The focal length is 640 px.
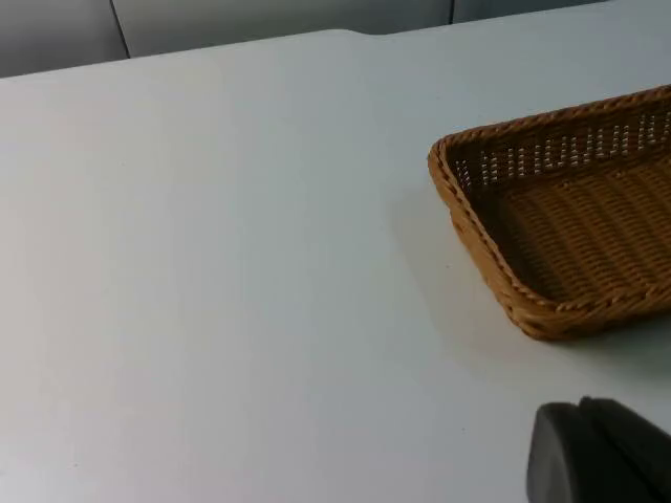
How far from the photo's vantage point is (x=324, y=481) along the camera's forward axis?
0.394 m

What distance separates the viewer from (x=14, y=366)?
0.457 metres

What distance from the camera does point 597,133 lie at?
55.0 centimetres

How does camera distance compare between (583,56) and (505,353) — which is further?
(583,56)

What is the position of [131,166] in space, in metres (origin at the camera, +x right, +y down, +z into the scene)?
(-0.192, -0.090, 0.598)

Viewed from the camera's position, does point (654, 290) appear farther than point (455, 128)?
No

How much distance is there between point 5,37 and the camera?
0.744 metres

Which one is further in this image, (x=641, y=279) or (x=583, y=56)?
(x=583, y=56)

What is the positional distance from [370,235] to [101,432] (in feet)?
0.816

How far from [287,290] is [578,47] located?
17.64 inches

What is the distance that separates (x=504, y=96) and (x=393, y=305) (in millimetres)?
291

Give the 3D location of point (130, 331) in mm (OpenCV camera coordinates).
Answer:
(-153, 50, 473)

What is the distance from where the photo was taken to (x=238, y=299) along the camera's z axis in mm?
488

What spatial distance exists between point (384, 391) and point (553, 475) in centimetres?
32.9

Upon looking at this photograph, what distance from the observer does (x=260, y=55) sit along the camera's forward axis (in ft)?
2.354

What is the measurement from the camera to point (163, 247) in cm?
52.7

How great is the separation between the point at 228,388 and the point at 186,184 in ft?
0.715

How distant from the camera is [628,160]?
1.860 feet

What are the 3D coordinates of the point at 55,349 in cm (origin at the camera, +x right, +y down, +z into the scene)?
(-20.4, 6.2, 46.5)

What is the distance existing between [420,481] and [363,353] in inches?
3.82

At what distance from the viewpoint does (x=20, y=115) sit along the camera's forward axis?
2.162 ft
